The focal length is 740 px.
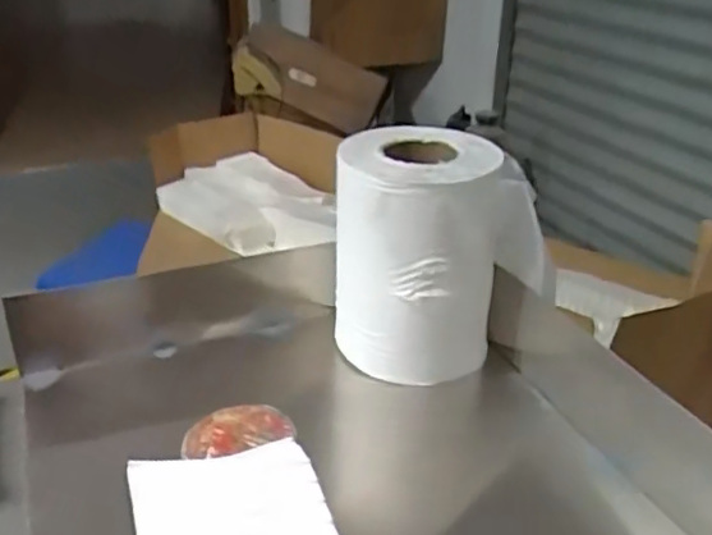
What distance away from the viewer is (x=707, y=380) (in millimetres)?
1582

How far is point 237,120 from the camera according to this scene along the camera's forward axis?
2.61 m

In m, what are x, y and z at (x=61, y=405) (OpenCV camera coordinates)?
(-0.402, 0.188, 1.016)

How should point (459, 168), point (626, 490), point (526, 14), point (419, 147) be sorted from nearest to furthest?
point (626, 490) < point (459, 168) < point (419, 147) < point (526, 14)

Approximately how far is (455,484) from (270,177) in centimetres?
161.4

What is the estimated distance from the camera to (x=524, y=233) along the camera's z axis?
767mm

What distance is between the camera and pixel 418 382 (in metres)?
0.80

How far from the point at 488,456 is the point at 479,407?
53 millimetres

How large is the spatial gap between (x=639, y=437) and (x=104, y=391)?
0.69m

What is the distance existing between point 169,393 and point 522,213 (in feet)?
1.72

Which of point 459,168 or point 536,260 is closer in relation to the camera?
point 459,168

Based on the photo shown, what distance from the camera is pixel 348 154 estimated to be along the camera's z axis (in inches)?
28.31

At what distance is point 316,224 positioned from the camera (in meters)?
2.01

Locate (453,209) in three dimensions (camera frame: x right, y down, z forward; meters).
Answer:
(0.092, -0.055, 0.700)

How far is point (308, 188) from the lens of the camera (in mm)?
2298

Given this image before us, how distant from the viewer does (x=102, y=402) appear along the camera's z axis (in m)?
1.01

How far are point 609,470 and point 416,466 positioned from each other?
23.6 centimetres

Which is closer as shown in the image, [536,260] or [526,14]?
[536,260]

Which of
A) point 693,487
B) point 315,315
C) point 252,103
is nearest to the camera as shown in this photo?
point 693,487

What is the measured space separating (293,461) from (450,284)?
29.2cm

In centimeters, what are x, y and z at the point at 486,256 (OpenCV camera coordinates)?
(13.3, -1.1, 75.9)

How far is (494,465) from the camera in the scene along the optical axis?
0.80 m

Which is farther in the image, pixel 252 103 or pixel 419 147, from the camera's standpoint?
pixel 252 103
